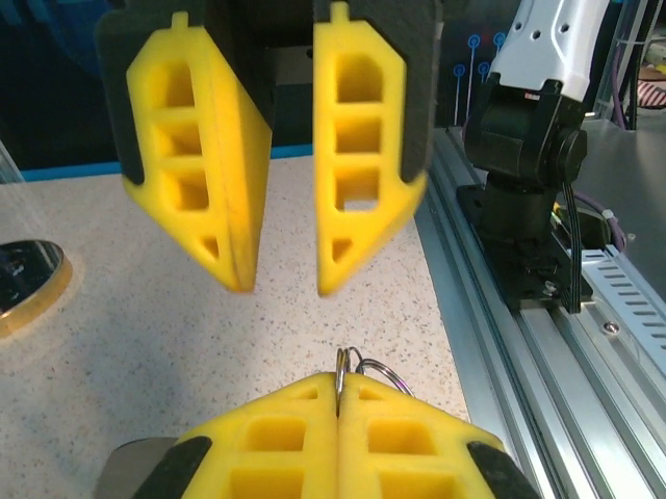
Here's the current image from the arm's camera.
> Camera-wise, pixel (195, 62) or pixel (629, 112), which is closer?
Pixel (195, 62)
> Camera-wise, pixel (157, 43) or pixel (489, 339), which is closer?
Pixel (157, 43)
> Camera-wise, pixel (606, 105) or pixel (96, 310), which is closer?
Pixel (96, 310)
> Can you estimate how far pixel (195, 62) is from pixel (157, 43)? [millimeters]
Around 9 millimeters
> Work out how far pixel (67, 259) is from the camera's viewpoint. [millimeters]
Around 439 millimeters
> Between pixel (606, 105) and pixel (489, 339), what's the distance? [millimeters]
Around 509 millimeters
